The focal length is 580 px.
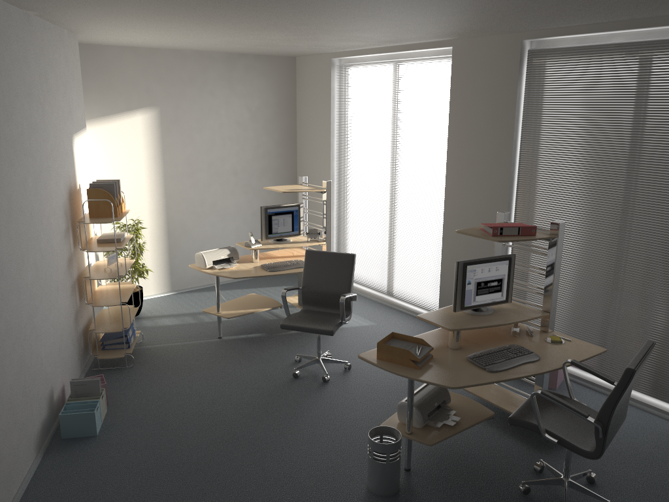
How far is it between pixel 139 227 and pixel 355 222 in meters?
2.63

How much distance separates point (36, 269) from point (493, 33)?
4.23 m

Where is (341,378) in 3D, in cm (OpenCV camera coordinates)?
(6, 114, 516)

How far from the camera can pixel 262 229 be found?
6228 millimetres

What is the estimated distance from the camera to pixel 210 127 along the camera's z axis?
733 cm

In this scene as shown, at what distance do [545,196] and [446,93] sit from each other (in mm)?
1533

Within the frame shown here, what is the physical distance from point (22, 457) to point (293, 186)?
3778 millimetres

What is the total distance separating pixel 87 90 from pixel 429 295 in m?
4.42

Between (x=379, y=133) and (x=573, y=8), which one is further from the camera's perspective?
(x=379, y=133)

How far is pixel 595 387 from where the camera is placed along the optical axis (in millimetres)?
4979

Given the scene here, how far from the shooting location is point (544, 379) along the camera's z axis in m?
4.40

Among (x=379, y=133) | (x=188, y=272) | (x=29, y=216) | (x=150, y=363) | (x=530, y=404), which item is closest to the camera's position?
(x=530, y=404)

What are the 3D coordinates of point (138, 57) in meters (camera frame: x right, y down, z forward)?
(-2.25, -2.21, 6.63)

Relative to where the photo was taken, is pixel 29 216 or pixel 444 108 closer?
pixel 29 216

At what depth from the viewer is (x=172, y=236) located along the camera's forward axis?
7.31 meters

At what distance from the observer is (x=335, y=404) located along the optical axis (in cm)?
472

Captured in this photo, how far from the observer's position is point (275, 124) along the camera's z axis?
310 inches

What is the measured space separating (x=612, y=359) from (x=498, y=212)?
168 cm

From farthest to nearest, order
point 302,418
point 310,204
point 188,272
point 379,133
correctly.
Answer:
point 310,204, point 188,272, point 379,133, point 302,418

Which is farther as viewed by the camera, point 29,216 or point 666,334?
point 666,334

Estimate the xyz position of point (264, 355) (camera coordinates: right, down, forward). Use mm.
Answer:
(-683, 1013, 5635)

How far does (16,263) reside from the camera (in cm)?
373

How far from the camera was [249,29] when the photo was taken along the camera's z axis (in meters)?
5.01
